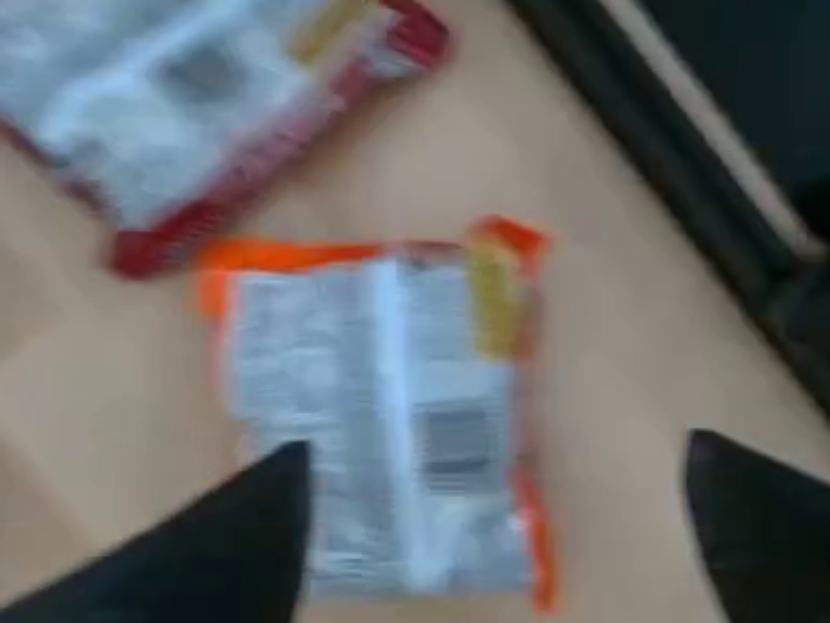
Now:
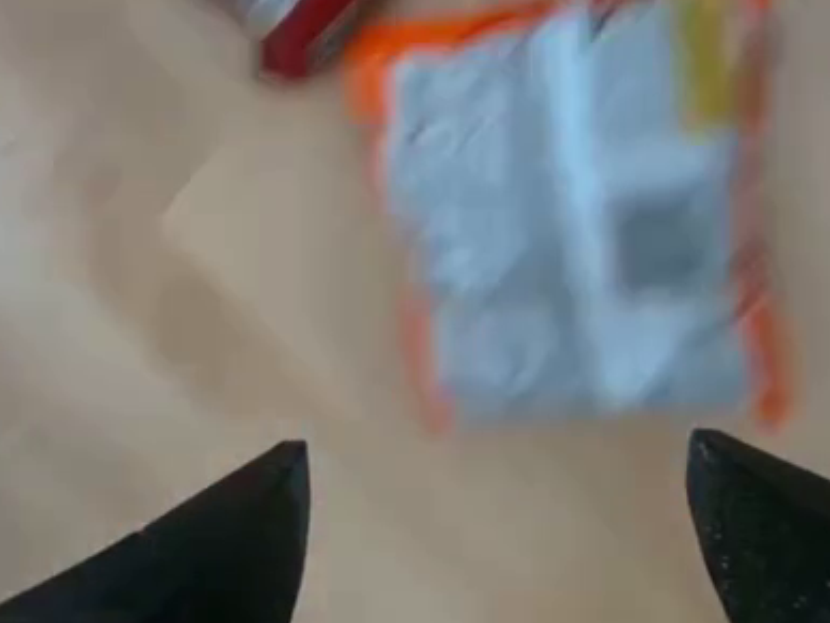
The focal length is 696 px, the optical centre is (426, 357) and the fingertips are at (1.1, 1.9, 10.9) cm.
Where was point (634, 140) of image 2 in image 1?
[440, 359]
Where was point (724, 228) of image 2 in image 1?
[508, 437]
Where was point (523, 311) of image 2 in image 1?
[340, 496]
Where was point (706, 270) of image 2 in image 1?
[495, 471]
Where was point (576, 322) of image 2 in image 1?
[389, 507]
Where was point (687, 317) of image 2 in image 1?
[480, 509]
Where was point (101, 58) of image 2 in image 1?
out of view
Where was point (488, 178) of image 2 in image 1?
[317, 379]
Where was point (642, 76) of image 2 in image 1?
[449, 310]
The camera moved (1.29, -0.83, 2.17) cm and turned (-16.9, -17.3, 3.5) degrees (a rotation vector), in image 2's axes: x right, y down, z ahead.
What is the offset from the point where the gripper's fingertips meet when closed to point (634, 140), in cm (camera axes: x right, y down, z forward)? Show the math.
In image 1: (440, 359)
Lens distortion: small
With the camera's turn undone = (440, 359) rotated by (16.9, 17.3, -3.5) degrees = (659, 132)
Parallax in x = 659 - 634 = 25 px
Pixels from centre = 659 - 426 = 233 px
Depth = (focal length × move right - pixels from centre × move ahead) / parallax = (696 × 1.29 - 233 × 2.17) / 25 = (897.84 - 505.61) / 25 = 392.23 / 25 = 15.7 cm
Right of the camera = (x - centre x) × depth / focal length = (634 - 426) × 15.7 / 696 = 4.7 cm
Down from the camera = (y - centre y) × depth / focal length = (140 - 357) × 15.7 / 696 = -4.9 cm
Offset = (right, down, depth) - fingertips = (4.7, -4.9, 15.7) - (1.1, 1.9, 10.9) = (3.6, -6.8, 4.8) cm
Is that point where the fingertips would close? no
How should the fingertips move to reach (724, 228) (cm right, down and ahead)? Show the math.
In image 1: (508, 437)
Lens distortion: small, but the shift is too small to rely on once the turn is undone
Depth by eye ≈ 17.4 cm
Right of the camera = (x - centre x) × depth / focal length = (724 - 426) × 17.4 / 696 = 7.5 cm
Down from the camera = (y - centre y) × depth / focal length = (228 - 357) × 17.4 / 696 = -3.2 cm
Offset = (right, down, depth) - fingertips = (7.5, -3.2, 17.4) - (1.1, 1.9, 10.9) = (6.4, -5.1, 6.5) cm
Is that point where the fingertips would close? no
